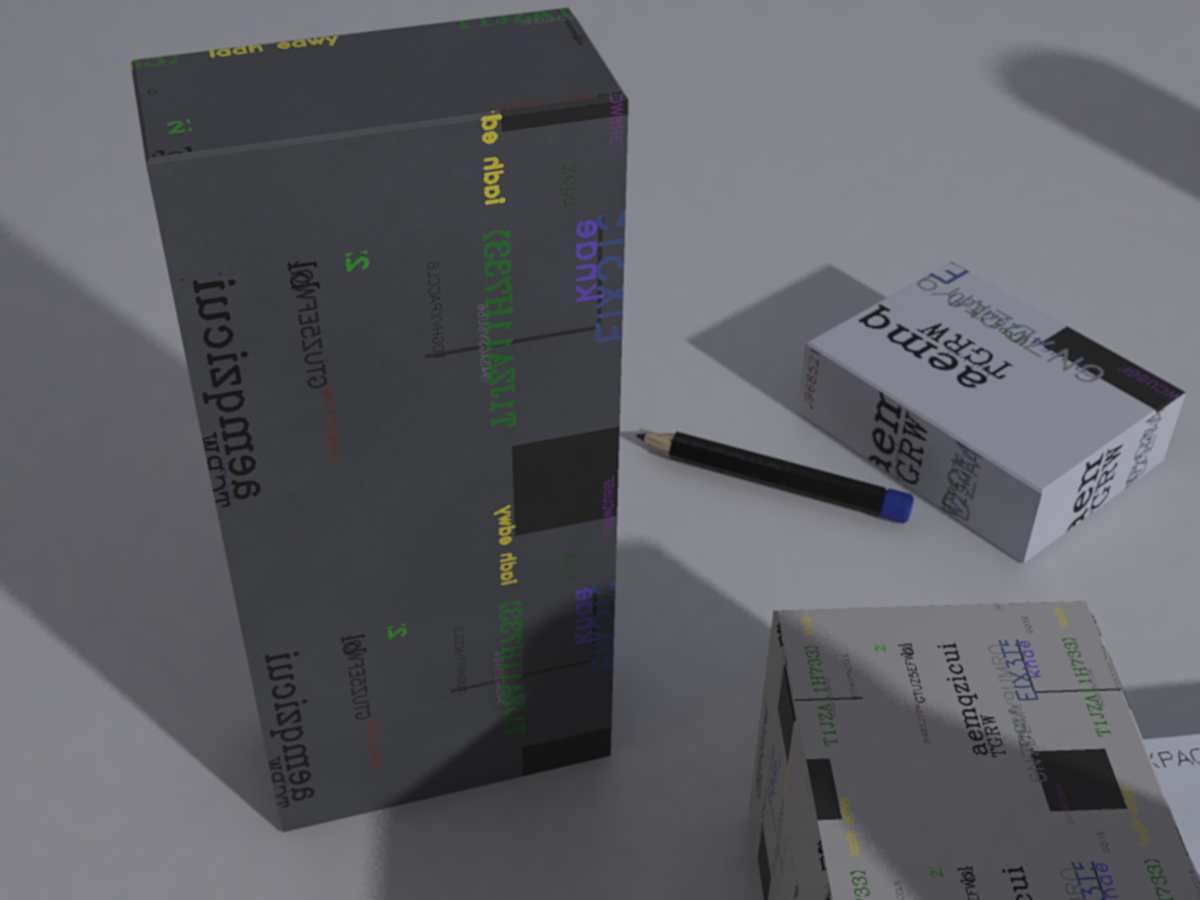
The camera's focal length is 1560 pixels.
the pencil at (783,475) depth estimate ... 46.3 cm.
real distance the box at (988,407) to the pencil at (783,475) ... 6.3 cm.
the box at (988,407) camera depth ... 45.5 cm.
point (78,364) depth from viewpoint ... 51.1 cm.
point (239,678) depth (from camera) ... 41.1 cm.
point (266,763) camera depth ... 39.0 cm.
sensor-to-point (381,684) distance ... 35.0 cm.
